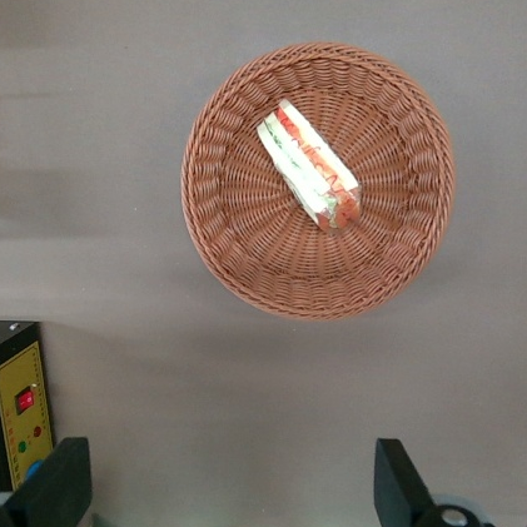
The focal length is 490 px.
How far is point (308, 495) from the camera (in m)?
0.689
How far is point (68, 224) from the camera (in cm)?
61.3
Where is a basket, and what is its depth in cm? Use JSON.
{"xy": [253, 234], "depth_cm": 58.5}
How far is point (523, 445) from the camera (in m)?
0.645
